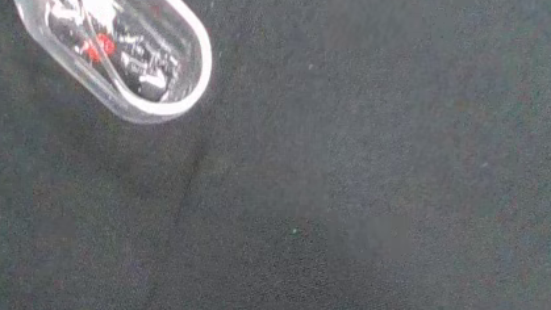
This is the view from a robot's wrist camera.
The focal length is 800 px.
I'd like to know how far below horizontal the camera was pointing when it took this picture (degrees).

60 deg

